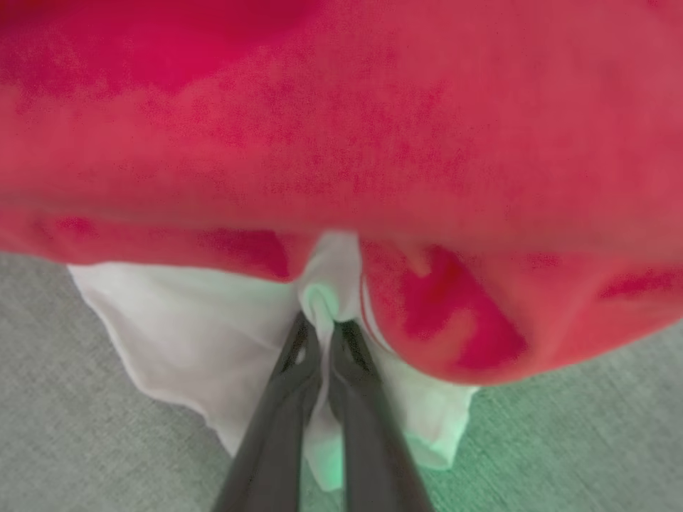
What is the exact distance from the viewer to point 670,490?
11.1 cm

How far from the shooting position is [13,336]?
0.284 ft

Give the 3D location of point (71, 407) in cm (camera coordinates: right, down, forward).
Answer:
(-7.3, 4.1, 8.9)

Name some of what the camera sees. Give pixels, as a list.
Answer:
- white panel [181, 321]
- red cloth [316, 143]

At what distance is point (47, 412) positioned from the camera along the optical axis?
0.290ft

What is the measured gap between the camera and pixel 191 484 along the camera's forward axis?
0.09 metres

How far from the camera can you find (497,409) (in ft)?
0.33

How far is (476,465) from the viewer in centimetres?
9.9

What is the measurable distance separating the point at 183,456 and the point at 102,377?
0.03m

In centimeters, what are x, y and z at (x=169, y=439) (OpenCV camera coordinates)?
(-4.6, 5.0, 9.2)

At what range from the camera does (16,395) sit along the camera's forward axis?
0.287 feet

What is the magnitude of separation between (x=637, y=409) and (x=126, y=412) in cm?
14.6

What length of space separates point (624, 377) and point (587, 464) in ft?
0.09

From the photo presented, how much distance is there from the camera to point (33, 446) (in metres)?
0.09

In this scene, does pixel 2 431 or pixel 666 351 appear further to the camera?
pixel 666 351
